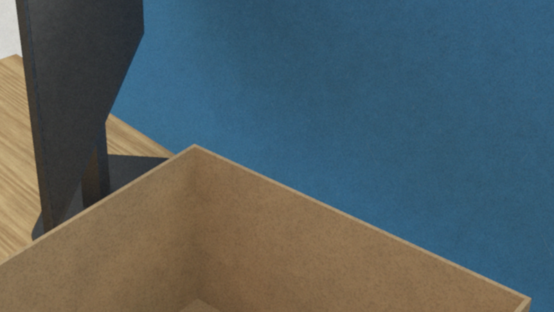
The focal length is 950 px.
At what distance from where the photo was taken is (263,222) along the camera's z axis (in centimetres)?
102.2

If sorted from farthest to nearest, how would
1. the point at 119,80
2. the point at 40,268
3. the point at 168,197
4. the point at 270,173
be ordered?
the point at 270,173, the point at 119,80, the point at 168,197, the point at 40,268

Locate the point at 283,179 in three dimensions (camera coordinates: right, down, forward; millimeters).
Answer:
(10, 37, 1511)

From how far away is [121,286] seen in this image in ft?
3.356

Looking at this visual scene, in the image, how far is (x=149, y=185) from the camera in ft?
3.280

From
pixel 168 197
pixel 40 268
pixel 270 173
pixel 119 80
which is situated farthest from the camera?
pixel 270 173

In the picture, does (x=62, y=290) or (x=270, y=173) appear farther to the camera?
(x=270, y=173)

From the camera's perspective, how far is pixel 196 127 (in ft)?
5.367

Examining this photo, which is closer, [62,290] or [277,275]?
[62,290]

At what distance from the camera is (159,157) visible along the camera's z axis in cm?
140.7

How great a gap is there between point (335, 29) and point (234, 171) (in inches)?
14.37

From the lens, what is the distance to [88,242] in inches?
37.48

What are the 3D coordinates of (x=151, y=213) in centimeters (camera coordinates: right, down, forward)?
(-13.4, 6.1, 102.0)

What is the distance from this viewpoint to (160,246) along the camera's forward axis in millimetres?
1057

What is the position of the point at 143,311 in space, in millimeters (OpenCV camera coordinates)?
(-150, 175, 1074)

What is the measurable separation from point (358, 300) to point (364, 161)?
1.325 feet

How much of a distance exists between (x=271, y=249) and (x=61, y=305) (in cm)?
22.9

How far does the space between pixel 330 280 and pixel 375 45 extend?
0.389 m

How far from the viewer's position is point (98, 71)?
1.185 metres

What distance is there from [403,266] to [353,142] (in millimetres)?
457

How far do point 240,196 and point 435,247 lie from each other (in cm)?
39.6

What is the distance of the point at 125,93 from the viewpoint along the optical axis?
176.7cm
